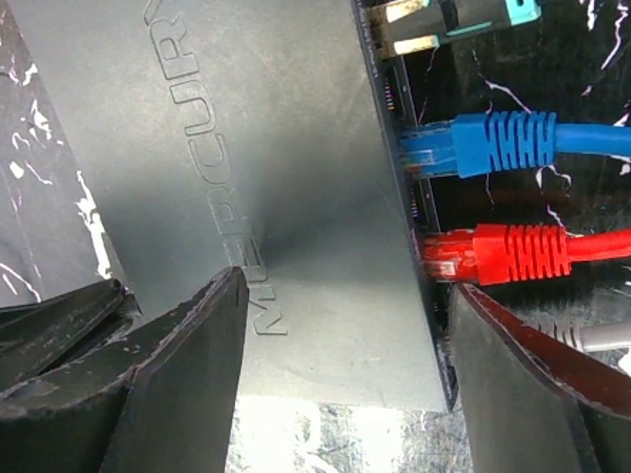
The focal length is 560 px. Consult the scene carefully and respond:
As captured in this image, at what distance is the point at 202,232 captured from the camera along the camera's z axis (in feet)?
0.52

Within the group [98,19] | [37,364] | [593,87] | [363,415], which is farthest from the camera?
[363,415]

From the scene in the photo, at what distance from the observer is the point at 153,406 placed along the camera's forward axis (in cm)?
8.5

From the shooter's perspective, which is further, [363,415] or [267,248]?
[363,415]

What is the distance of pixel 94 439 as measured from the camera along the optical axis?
0.07m

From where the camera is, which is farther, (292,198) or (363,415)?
(363,415)

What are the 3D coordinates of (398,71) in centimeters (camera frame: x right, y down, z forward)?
(2.0, -4.1, 13.6)

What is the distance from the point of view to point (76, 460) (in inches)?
2.46

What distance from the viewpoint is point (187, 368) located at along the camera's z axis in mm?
100

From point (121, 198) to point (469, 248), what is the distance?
10.1 cm

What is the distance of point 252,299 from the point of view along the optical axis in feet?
0.53

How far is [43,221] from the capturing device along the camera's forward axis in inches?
9.09

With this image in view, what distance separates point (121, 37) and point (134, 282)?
0.252 feet

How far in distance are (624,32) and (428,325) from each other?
8.2cm

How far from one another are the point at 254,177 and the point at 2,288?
0.18 m

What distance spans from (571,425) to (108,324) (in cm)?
17.2

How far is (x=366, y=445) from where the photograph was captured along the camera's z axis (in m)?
0.21

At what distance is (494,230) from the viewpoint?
13.6 cm

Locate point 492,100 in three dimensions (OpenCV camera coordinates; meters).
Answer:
(0.043, -0.033, 0.134)

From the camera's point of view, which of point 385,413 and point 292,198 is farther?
point 385,413

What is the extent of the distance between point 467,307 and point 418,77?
0.06m

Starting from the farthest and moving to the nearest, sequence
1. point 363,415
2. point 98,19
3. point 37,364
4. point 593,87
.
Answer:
point 363,415 → point 37,364 → point 98,19 → point 593,87

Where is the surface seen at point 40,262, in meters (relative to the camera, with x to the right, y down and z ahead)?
(-0.117, 0.011, 0.244)
